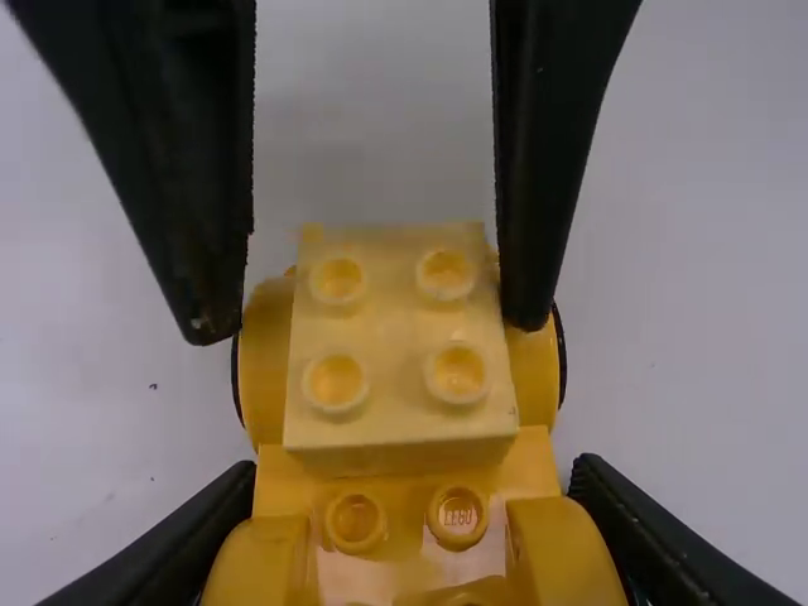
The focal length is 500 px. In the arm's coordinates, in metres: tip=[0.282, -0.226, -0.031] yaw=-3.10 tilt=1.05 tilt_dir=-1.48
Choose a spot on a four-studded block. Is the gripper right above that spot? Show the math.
Four-studded block: pixel (400, 379)
Spot straight below the gripper: (417, 486)
Offset right in the picture ≈ 0.000 m
Offset up in the picture ≈ 0.010 m
Picture right, in the arm's axes = (cos(yaw), sin(yaw)) = (cos(-3.10), sin(-3.10)) = (-0.999, -0.042)
Picture up, in the arm's axes = (-sin(yaw), cos(yaw)) = (0.042, -0.999)
Move = offset right × picture right + offset up × picture up = 0.000 × (-0.999, -0.042) + 0.010 × (0.042, -0.999) = (0.000, -0.010) m
Goal = tip + move = (0.282, -0.226) + (0.000, -0.010) = (0.282, -0.236) m
Distance to move = √(0.000² + (-0.010)²) = 0.010 m
Lined up (within 0.02 m)? 0.010 < 0.02, so yes
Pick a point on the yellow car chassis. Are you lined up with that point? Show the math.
Yellow car chassis: pixel (537, 469)
Spot straight below the gripper: (417, 486)
Offset right in the picture ≈ 0.022 m
Offset up in the picture ≈ 0.000 m
Picture right, in the arm's axes = (cos(yaw), sin(yaw)) = (cos(-3.10), sin(-3.10)) = (-0.999, -0.042)
Picture up, in the arm's axes = (-sin(yaw), cos(yaw)) = (0.042, -0.999)
Move = offset right × picture right + offset up × picture up = 0.022 × (-0.999, -0.042) + 0.000 × (0.042, -0.999) = (-0.022, -0.001) m
Goal = tip + move = (0.282, -0.226) + (-0.022, -0.001) = (0.260, -0.227) m
Distance to move = √((-0.022)² + (-0.001)²) = 0.022 m
Lined up (within 0.02 m)? 0.022 ≥ 0.02, so no
